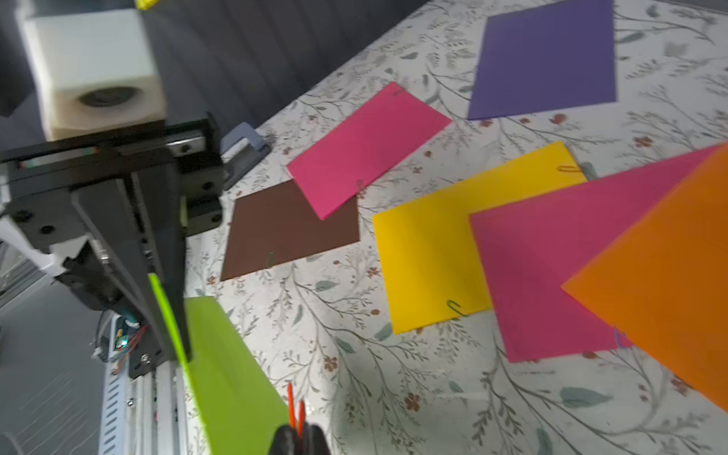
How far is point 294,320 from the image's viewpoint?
0.432 metres

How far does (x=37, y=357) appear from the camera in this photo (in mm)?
572

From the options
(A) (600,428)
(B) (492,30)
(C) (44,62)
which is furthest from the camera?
(B) (492,30)

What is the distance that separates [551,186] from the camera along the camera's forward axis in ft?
1.362

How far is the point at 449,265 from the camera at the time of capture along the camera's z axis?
0.404 metres

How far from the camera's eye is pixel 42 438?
46.4cm

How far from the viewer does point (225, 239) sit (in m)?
0.564

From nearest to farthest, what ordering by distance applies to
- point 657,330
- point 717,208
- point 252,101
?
1. point 657,330
2. point 717,208
3. point 252,101

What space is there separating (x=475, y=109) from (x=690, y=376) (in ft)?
1.088

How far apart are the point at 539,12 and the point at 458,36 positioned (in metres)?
0.108

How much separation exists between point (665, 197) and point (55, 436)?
0.725 metres

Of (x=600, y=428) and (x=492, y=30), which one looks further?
(x=492, y=30)

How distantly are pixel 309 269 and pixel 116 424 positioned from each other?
30.0cm

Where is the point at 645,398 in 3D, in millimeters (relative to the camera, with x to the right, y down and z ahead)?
(186, 108, 294)

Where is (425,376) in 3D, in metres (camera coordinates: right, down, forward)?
(0.050, 0.121, 0.349)

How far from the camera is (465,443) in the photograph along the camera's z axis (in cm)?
31.1

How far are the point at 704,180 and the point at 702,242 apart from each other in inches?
2.30

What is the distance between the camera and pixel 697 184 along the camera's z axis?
36.8 cm

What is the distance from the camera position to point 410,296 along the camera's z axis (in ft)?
1.304

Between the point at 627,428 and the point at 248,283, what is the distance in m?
0.390

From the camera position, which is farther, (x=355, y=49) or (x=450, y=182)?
(x=355, y=49)

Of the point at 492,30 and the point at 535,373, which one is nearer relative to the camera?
the point at 535,373

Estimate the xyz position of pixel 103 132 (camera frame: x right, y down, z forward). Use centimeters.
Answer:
(-12.3, -4.1, 16.4)
